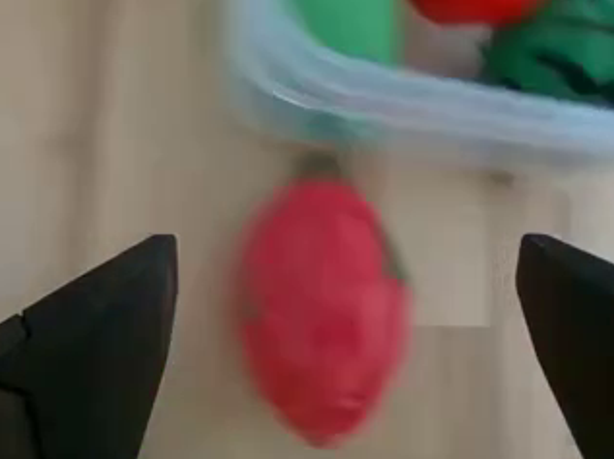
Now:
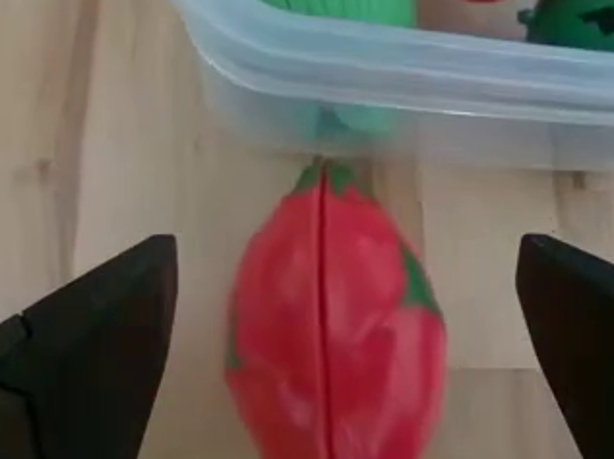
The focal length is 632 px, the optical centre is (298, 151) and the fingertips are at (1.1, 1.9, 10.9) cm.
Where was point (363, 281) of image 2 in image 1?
[349, 260]
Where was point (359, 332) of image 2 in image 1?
[345, 298]
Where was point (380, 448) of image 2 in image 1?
[357, 384]
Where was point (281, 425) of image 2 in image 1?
[281, 365]
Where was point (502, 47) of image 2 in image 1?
[480, 89]
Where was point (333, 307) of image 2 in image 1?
[325, 278]
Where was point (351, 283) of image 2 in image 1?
[341, 259]
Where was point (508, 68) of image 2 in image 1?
[482, 107]
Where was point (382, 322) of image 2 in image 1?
[364, 292]
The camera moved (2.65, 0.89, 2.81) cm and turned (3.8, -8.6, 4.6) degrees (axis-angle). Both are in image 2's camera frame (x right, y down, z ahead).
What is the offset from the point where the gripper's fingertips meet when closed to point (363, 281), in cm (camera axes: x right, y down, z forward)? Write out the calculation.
Match in image 1: (349, 260)
Lens distortion: small
Corrected for the turn = (349, 260) rotated by (-3.8, 8.6, -4.6) degrees = (458, 299)
Parallax in x = 458 − 363 = 95 px
Pixels from centre = 458 − 298 = 160 px
Depth = (focal length × move right − pixels from centre × move ahead) / parallax = (632 × 2.65 − 160 × 2.81) / 95 = (1674.8 − 449.6) / 95 = 1225.2 / 95 = 12.9 cm
Right of the camera = (x − centre x) × depth / focal length = (363 − 298) × 12.9 / 632 = 1.3 cm
Down from the camera = (y − centre y) × depth / focal length = (281 − 151) × 12.9 / 632 = 2.7 cm
From the fingertips = (right, down, depth) − fingertips = (1.3, 2.7, 12.9) − (1.1, 1.9, 10.9) = (0.2, 0.8, 2.0) cm
Is that point where the fingertips would close? maybe
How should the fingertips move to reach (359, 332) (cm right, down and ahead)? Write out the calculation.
Match in image 1: (345, 298)
Lens distortion: small
Corrected for the turn = (345, 298) rotated by (-3.8, 8.6, -4.6) degrees = (458, 339)
Parallax in x = 458 − 359 = 99 px
Pixels from centre = 458 − 298 = 160 px
Depth = (focal length × move right − pixels from centre × move ahead) / parallax = (632 × 2.65 − 160 × 2.81) / 99 = (1674.8 − 449.6) / 99 = 1225.2 / 99 = 12.4 cm
Right of the camera = (x − centre x) × depth / focal length = (359 − 298) × 12.4 / 632 = 1.2 cm
Down from the camera = (y − centre y) × depth / focal length = (332 − 151) × 12.4 / 632 = 3.6 cm
From the fingertips = (right, down, depth) − fingertips = (1.2, 3.6, 12.4) − (1.1, 1.9, 10.9) = (0.1, 1.7, 1.5) cm
Is that point where the fingertips would close? no
